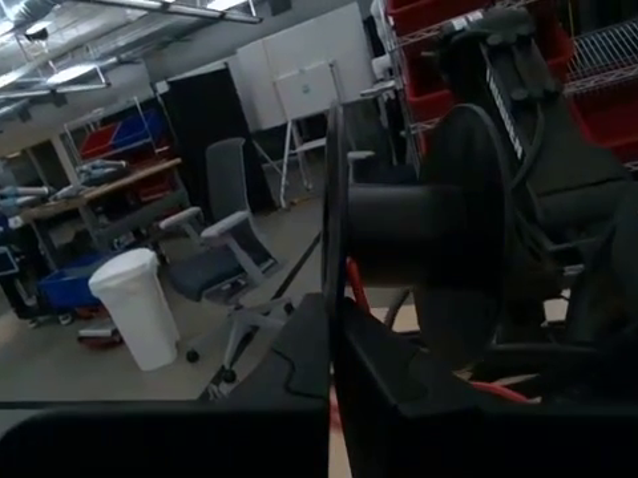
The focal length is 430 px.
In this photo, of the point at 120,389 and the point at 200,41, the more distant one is the point at 200,41.
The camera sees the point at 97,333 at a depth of 9.2 feet.
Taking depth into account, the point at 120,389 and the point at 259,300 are 3.3 feet apart.
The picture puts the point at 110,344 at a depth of 9.4 feet.
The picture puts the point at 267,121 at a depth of 16.2 feet.
